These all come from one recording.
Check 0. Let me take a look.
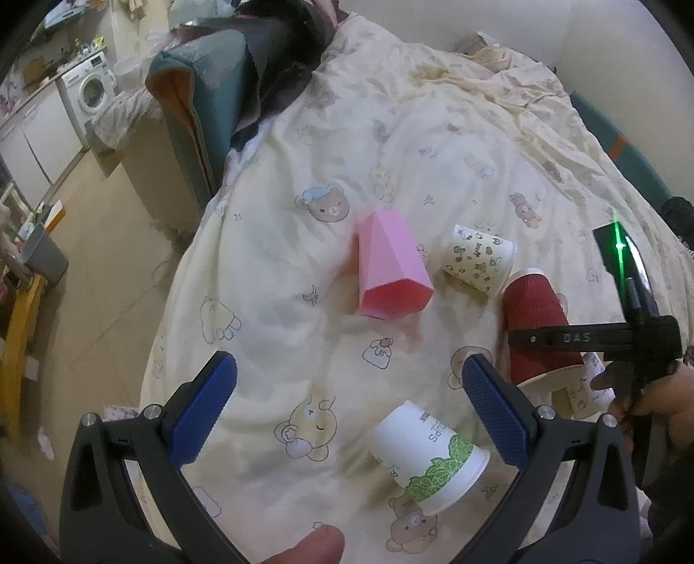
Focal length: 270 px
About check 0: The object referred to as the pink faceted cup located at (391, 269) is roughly 4.3 inches long.
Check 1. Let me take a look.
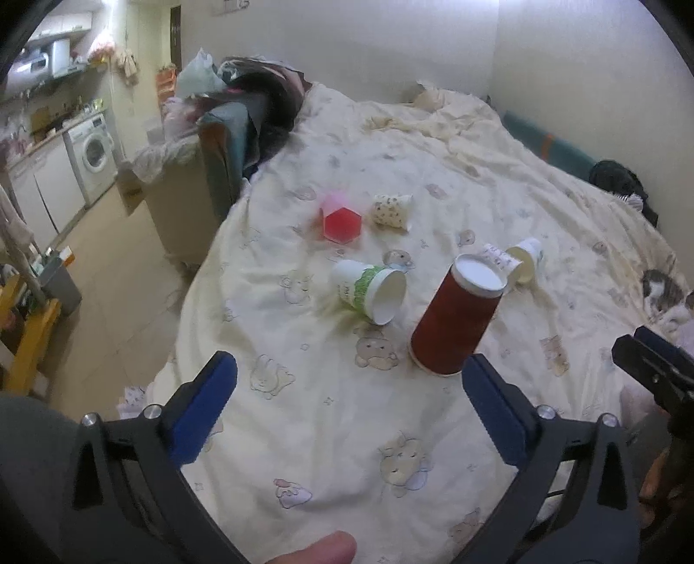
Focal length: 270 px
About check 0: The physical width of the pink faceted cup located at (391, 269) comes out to 2.3 inches.
